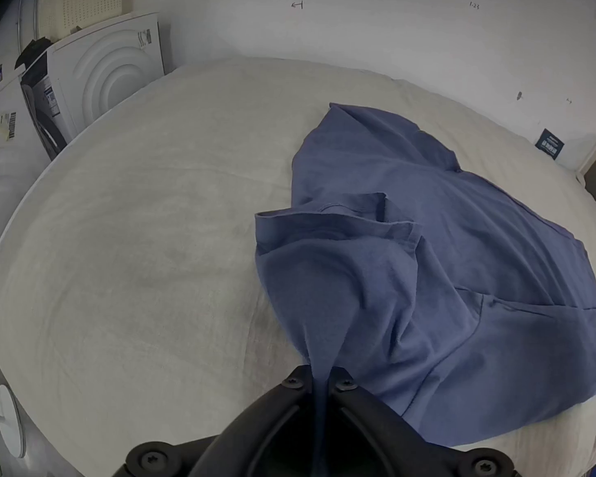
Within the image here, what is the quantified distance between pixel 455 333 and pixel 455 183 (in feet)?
0.716

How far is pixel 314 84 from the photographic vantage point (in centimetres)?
51.3

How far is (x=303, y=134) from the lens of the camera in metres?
0.334

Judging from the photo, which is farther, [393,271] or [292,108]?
[292,108]

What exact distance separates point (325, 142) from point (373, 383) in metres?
0.289

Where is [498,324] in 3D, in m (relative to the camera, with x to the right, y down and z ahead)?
(0.199, 0.081, 0.161)

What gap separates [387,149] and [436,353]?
27.2cm

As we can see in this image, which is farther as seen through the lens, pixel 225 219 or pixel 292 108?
pixel 292 108

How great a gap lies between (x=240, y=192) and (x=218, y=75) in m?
0.583

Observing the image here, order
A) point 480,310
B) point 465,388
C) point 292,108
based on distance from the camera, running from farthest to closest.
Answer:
point 292,108 > point 480,310 > point 465,388

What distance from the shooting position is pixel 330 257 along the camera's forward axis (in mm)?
165

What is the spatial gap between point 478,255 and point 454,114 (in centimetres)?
58.2

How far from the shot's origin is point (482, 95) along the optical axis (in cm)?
65.9

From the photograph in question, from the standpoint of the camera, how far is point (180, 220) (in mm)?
230

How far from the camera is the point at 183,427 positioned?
0.393 ft

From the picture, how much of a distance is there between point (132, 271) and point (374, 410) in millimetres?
235

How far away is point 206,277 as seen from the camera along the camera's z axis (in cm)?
19.3

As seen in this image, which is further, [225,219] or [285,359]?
[225,219]

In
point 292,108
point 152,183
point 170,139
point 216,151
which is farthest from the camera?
point 292,108

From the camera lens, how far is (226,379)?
14.5 cm

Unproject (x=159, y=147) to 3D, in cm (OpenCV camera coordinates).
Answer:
(-22.5, -15.0, 32.0)

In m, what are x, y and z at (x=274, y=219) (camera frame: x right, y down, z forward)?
(-0.019, -0.015, 0.187)

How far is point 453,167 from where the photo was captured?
0.960 ft
